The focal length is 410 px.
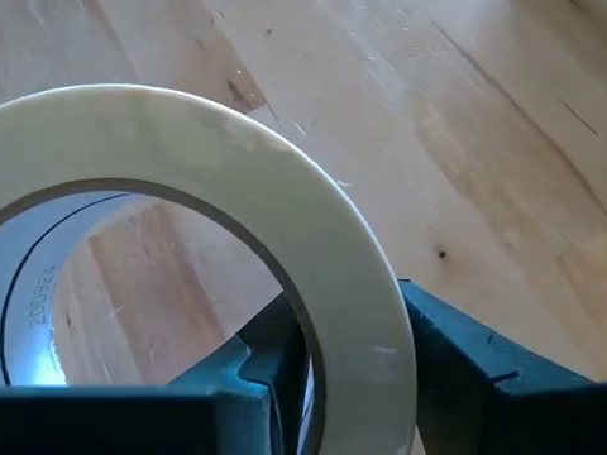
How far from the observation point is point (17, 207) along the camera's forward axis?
78mm

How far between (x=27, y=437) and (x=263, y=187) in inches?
1.92

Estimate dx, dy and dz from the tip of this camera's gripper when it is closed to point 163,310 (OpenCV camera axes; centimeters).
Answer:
(-6.2, 1.0, 3.4)

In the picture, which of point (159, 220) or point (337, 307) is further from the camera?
point (159, 220)

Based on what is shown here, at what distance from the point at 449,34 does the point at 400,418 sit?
0.572 feet

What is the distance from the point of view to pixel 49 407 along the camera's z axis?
3.6 cm

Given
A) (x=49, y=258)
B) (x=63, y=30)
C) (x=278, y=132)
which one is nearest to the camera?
(x=49, y=258)

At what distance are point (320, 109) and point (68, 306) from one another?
12.1cm

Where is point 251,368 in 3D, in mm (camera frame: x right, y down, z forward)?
(-8, 22, 63)

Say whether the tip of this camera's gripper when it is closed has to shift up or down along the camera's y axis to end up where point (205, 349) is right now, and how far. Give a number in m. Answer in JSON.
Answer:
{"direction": "down", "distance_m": 0.022}

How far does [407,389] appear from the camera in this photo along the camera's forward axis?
0.076 m

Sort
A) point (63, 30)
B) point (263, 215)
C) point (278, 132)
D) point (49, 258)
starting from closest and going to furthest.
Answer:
1. point (263, 215)
2. point (49, 258)
3. point (278, 132)
4. point (63, 30)

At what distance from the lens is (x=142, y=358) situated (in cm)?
13.7

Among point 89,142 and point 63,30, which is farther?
point 63,30

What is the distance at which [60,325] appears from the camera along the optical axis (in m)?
0.142

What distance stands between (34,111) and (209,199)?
0.036m

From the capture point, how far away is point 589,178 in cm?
15.8

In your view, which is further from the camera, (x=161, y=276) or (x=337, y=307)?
(x=161, y=276)

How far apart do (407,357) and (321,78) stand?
5.37 inches

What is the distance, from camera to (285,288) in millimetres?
76

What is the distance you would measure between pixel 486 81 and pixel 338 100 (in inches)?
2.60

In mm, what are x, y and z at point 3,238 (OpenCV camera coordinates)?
(-61, 2, 85)

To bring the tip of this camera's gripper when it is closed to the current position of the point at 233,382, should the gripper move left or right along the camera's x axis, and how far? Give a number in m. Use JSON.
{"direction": "left", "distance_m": 0.024}

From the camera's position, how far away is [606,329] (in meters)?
0.137

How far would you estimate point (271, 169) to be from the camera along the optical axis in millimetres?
74

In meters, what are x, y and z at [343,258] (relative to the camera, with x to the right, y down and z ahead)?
(0.007, 0.006, 0.075)

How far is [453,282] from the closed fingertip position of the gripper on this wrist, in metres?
0.053
